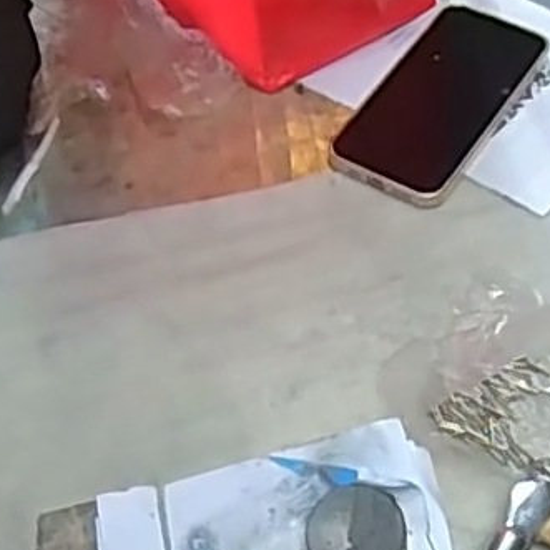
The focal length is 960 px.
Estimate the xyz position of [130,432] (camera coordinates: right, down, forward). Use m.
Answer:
(-0.067, 0.074, 0.459)

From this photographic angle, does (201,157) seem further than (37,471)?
Yes

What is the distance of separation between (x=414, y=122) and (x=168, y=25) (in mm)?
156

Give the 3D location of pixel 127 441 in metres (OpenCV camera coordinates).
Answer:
(-0.068, 0.078, 0.457)

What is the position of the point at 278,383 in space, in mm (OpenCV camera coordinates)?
(2, 52, 467)

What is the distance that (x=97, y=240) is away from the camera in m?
0.524

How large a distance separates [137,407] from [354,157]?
0.599 feet

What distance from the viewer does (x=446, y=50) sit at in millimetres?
572

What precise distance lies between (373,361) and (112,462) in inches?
5.17

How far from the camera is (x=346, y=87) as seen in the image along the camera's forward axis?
0.572m

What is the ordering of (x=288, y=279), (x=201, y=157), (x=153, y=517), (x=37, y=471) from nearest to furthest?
1. (x=153, y=517)
2. (x=37, y=471)
3. (x=288, y=279)
4. (x=201, y=157)

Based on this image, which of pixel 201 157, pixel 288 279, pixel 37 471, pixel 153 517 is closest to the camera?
pixel 153 517

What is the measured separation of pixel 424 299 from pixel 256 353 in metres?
0.089

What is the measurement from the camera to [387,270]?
1.631 feet

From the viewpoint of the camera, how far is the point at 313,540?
14.27 inches

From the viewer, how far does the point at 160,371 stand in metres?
0.476

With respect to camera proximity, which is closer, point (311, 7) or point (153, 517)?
point (153, 517)

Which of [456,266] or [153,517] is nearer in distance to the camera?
[153,517]

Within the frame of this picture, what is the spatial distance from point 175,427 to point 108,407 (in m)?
0.035

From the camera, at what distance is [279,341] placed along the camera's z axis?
479 mm

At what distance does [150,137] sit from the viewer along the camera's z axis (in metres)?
0.568

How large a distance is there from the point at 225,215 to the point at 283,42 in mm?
115

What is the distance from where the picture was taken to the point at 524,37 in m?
0.573
